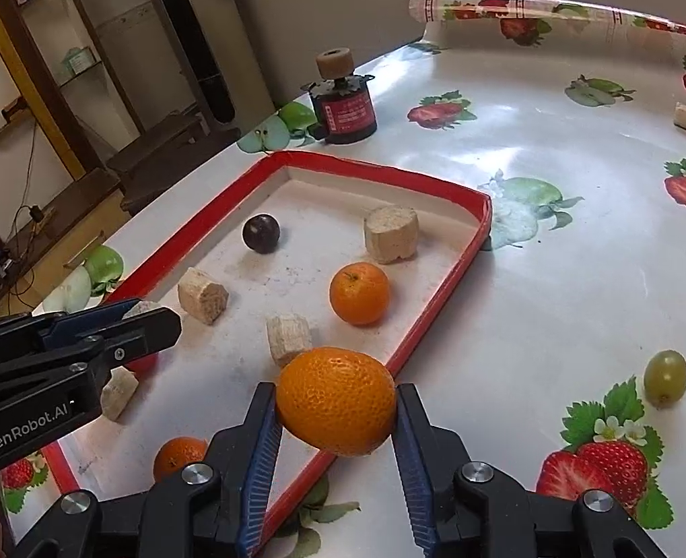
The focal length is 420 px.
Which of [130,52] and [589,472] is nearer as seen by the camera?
[589,472]

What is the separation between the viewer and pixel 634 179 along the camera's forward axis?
271 millimetres

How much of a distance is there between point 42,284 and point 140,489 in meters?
1.670

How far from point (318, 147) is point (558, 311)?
0.292 m

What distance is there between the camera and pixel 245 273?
30.0 centimetres

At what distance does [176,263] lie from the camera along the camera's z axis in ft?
1.027

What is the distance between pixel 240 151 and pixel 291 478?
1.089ft

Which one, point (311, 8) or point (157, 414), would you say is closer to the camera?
point (157, 414)

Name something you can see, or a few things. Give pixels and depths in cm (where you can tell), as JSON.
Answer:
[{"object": "green grape", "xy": [664, 375], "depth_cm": 15.2}, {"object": "small tan cube", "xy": [683, 116]}]

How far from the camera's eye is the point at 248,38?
74.92 inches

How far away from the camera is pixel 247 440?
0.311 feet

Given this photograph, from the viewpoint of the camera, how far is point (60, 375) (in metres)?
0.109

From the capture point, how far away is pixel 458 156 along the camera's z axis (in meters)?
0.341

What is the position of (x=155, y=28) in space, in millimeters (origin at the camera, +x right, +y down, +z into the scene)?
(-962, -1305, 1702)

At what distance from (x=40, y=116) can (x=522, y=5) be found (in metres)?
1.994

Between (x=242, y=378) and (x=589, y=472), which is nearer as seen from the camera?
(x=589, y=472)

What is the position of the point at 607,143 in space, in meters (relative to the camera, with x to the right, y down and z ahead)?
(0.243, -0.125, 0.309)

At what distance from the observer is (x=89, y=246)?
1.561m
